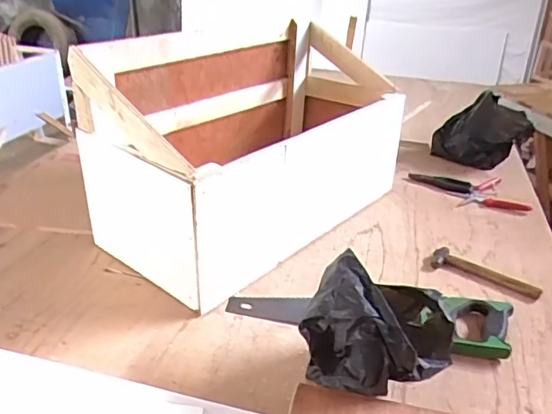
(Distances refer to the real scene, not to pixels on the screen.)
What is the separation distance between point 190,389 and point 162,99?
0.522m

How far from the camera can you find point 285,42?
1.092 meters

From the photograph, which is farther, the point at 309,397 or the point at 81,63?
the point at 81,63

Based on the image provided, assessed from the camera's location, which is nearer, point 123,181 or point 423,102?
point 123,181

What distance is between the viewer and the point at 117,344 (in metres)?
0.699

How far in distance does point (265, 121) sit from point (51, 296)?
0.569 meters

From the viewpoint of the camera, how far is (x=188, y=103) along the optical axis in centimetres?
97.4

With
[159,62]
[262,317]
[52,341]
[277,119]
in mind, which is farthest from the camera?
[277,119]

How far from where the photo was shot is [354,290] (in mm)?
570

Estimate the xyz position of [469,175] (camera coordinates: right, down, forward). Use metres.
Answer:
(0.455, -0.074, 1.184)

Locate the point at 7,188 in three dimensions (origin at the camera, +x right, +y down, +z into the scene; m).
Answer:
(-0.564, -0.040, 1.055)

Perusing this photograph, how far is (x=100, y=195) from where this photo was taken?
841 mm

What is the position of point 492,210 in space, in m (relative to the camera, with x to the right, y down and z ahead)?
(0.460, 0.007, 1.069)

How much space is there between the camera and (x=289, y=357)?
70.0 cm

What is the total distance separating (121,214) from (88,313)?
165mm

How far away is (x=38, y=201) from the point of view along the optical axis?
100.6 cm

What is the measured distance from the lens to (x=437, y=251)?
91.1cm

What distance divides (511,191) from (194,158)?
700mm

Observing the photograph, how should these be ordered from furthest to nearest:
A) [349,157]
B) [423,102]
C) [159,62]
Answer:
[423,102]
[349,157]
[159,62]

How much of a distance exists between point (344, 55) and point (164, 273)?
656mm

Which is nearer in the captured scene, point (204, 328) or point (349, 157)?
point (204, 328)

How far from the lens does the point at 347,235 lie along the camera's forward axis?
0.968m

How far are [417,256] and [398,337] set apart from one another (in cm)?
39.5
